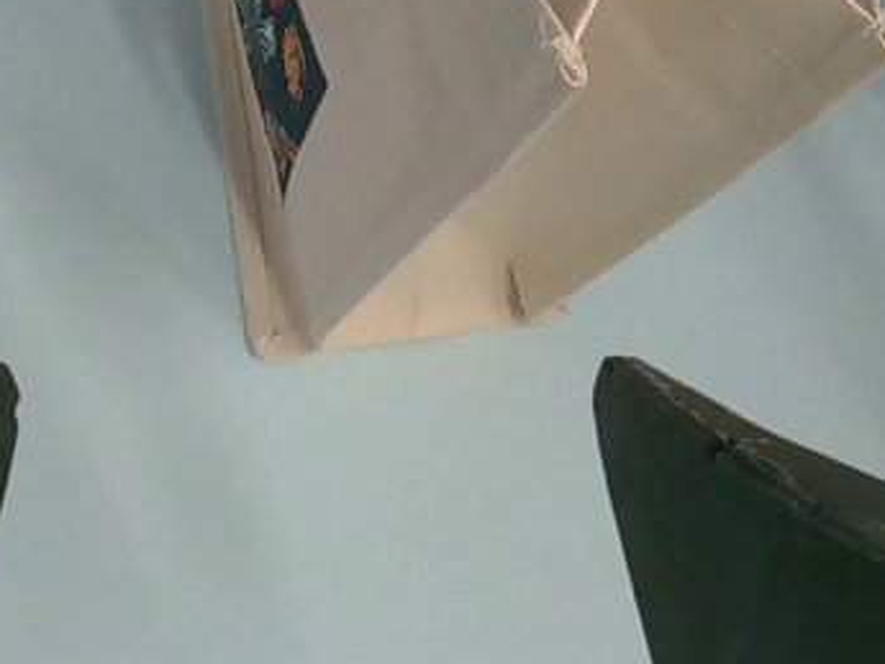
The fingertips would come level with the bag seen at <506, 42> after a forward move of 10.0 cm.
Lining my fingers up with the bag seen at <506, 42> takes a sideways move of 4.6 cm right.
